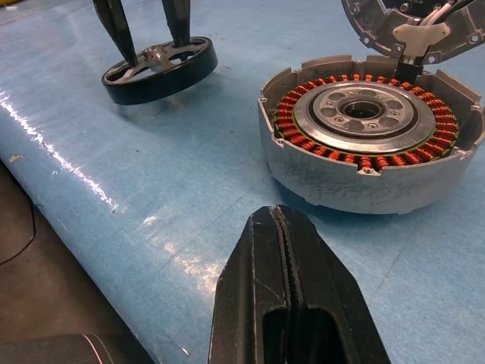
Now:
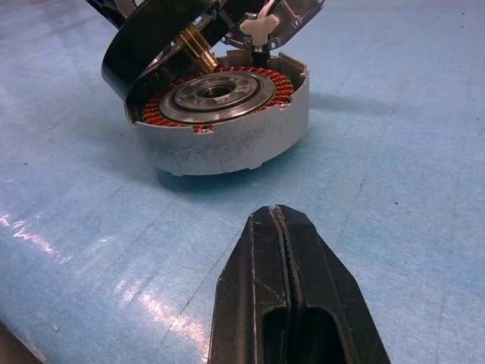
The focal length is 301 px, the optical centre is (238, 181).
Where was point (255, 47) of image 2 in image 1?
[405, 57]
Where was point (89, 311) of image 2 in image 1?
hidden
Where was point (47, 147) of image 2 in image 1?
[156, 135]
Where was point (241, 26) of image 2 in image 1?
[395, 30]
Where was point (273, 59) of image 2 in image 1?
[426, 75]
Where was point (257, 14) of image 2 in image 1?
[421, 19]
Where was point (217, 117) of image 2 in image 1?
[370, 147]
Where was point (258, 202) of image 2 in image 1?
[400, 250]
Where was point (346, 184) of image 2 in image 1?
out of view
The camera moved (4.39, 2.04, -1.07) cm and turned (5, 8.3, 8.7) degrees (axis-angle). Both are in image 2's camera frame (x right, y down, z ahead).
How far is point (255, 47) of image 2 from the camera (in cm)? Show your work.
In image 1: (405, 57)
Lens distortion: small
With the camera's turn undone = (405, 57) rotated by (-5, -8.3, -8.7) degrees = (331, 75)
Shift in x = 331 - 255 = 76 px
Pixels from centre = 331 - 238 = 93 px
Depth = (focal length · move right - pixels from centre · move ahead) / shift = (301 · 4.39 - 93 · (-1.07)) / 76 = (1321.39 - (-99.51)) / 76 = 1420.9 / 76 = 18.7 cm
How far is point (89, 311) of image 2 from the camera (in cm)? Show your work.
In image 1: hidden, so can't triangulate
Depth by eye ≈ 11.1 cm
